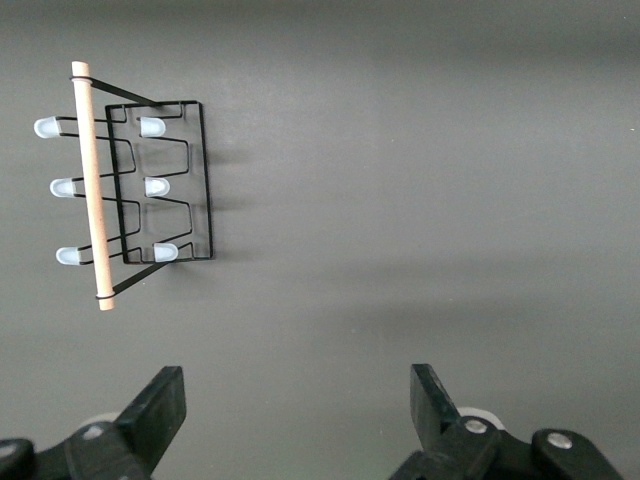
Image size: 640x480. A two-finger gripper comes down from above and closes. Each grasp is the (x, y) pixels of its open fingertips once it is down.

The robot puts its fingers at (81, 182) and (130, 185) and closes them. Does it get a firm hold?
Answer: Yes

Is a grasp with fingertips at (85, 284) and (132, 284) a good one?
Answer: No

